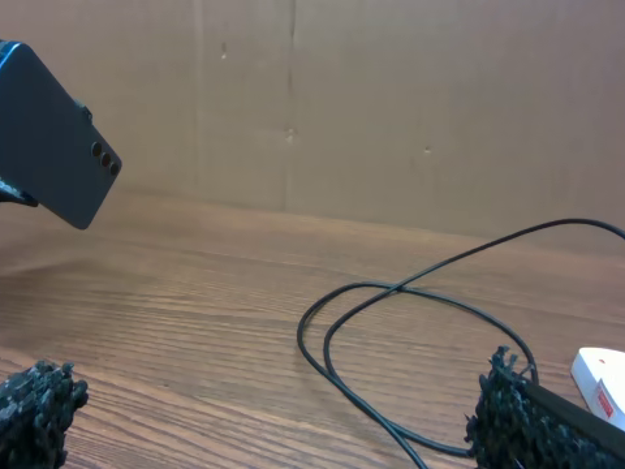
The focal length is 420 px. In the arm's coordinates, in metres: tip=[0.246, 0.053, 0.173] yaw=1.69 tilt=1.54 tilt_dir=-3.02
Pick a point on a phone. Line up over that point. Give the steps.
Phone: at (20, 128)
Where the gripper would land: below the picture
Gap right in the picture ≈ -0.170 m
Gap up in the picture ≈ 0.203 m
Picture right, in the arm's axes = (cos(yaw), sin(yaw)) = (cos(1.69), sin(1.69)) = (-0.119, 0.993)
Picture up, in the arm's axes = (-sin(yaw), cos(yaw)) = (-0.993, -0.119)
Move = gap right × picture right + gap up × picture up = -0.170 × (-0.119, 0.993) + 0.203 × (-0.993, -0.119) = (-0.181, -0.193) m
Goal = tip + move = (0.246, 0.053) + (-0.181, -0.193) = (0.065, -0.140) m
Length of the move = √((-0.181)² + (-0.193)²) = 0.265 m
Lined up before the move (within 0.02 m)? 0.265 ≥ 0.02, so no
